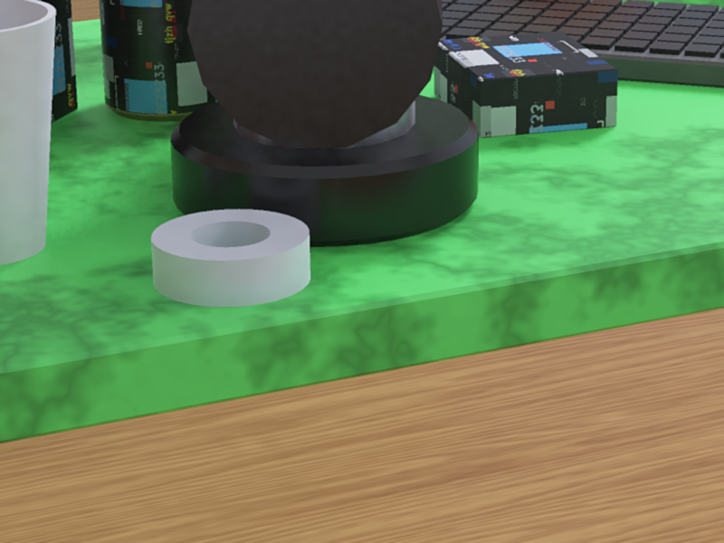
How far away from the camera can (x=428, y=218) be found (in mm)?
872

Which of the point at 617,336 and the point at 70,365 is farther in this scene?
the point at 617,336

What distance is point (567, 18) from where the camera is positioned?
3.863 feet

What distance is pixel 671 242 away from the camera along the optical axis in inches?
33.94

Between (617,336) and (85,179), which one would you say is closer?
(85,179)

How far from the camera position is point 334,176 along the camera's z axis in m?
0.85

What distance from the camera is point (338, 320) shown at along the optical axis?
31.32 inches

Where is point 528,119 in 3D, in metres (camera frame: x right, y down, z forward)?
(0.082, -0.074, 1.012)

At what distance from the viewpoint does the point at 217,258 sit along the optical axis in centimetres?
79.5

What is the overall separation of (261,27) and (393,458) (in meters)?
1.86

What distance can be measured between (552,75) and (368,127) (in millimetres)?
182

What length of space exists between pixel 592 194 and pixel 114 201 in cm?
21.3

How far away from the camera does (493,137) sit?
3.320ft

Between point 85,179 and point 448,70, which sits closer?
point 85,179

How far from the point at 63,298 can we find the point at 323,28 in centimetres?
15.1

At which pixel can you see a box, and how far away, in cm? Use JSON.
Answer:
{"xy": [527, 83], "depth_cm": 100.6}

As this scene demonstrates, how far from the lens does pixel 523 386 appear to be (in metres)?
2.88

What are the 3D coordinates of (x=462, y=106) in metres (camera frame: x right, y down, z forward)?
(0.050, -0.083, 1.036)
